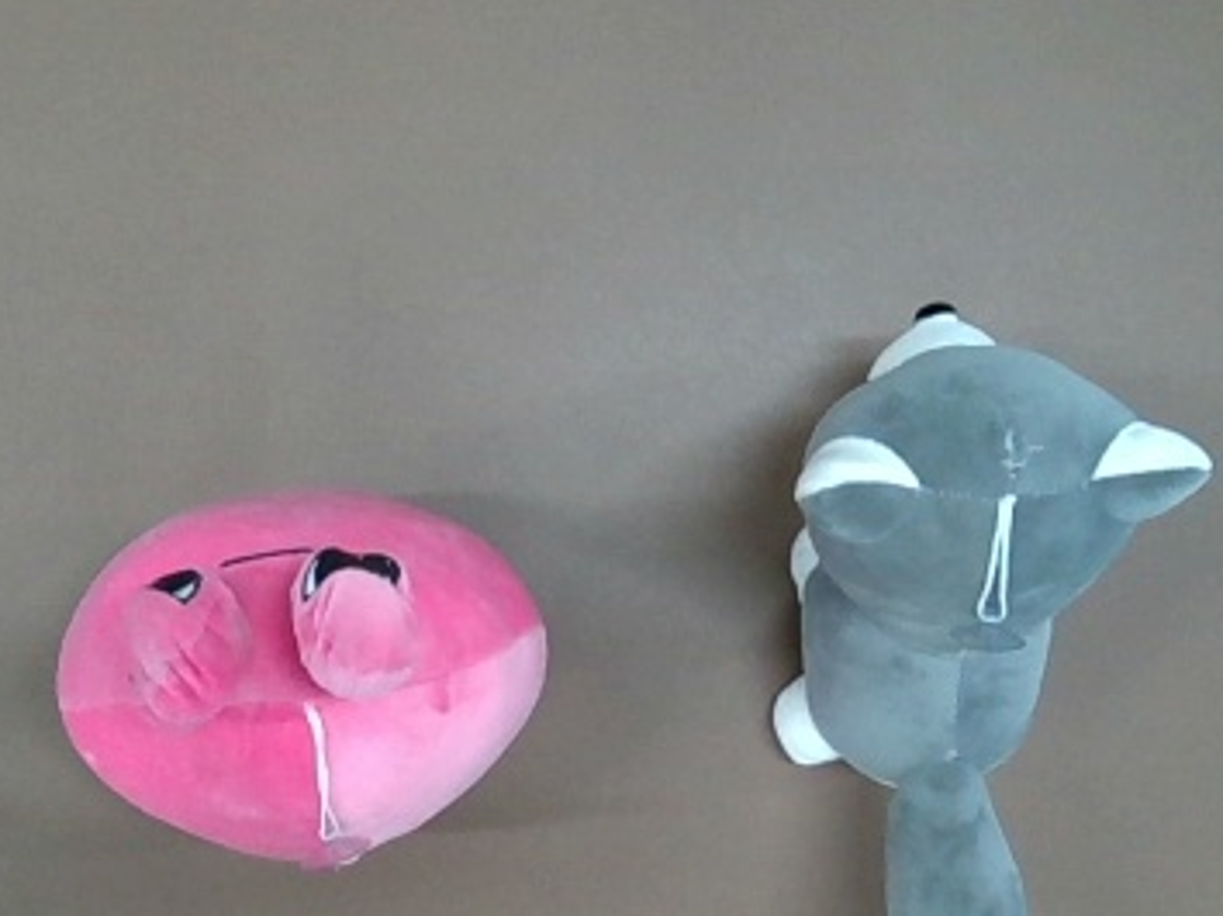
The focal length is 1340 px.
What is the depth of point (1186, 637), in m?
0.61
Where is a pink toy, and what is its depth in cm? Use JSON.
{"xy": [298, 672], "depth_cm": 45.8}
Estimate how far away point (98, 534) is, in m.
0.61
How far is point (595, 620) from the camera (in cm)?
61.4
